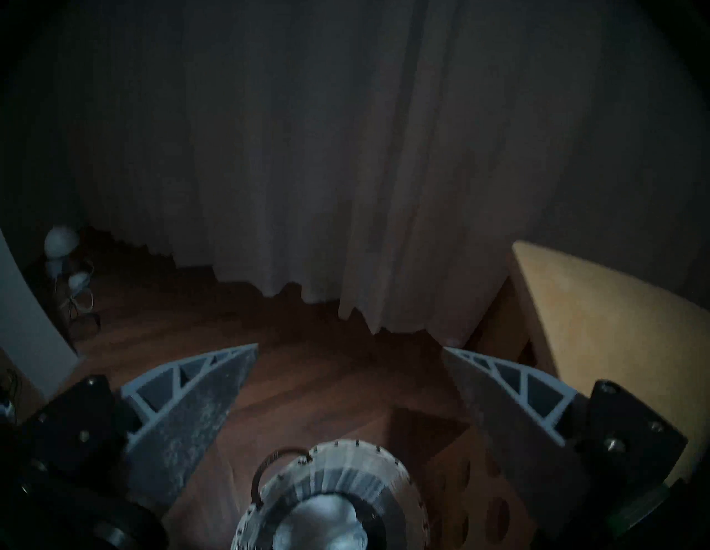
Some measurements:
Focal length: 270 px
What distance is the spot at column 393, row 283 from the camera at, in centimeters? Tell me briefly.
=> The spot at column 393, row 283 is at a depth of 103 centimeters.
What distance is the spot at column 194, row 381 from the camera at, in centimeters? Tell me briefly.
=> The spot at column 194, row 381 is at a depth of 7 centimeters.
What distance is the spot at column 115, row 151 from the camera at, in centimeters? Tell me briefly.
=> The spot at column 115, row 151 is at a depth of 100 centimeters.
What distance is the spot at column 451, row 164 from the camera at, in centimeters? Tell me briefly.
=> The spot at column 451, row 164 is at a depth of 74 centimeters.
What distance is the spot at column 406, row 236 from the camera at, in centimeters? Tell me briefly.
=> The spot at column 406, row 236 is at a depth of 91 centimeters.
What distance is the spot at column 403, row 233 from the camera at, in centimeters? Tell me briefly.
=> The spot at column 403, row 233 is at a depth of 90 centimeters.
